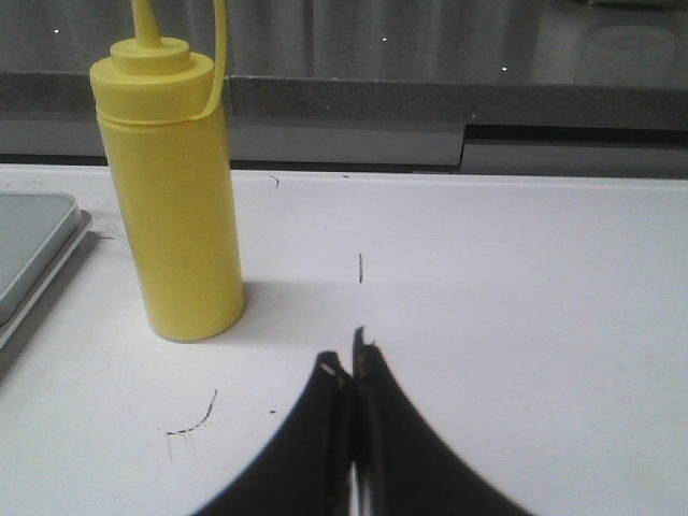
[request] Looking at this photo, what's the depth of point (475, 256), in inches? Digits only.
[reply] 16.4
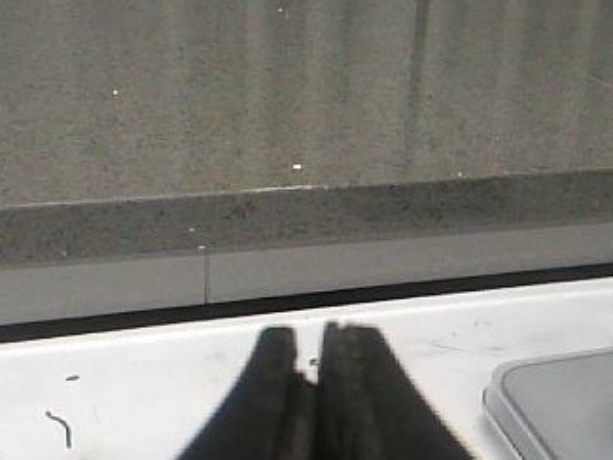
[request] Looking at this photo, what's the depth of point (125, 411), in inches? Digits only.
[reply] 21.6
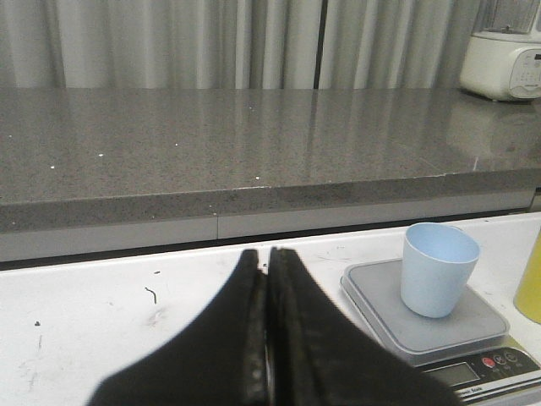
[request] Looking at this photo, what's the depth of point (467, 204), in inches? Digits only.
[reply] 28.9
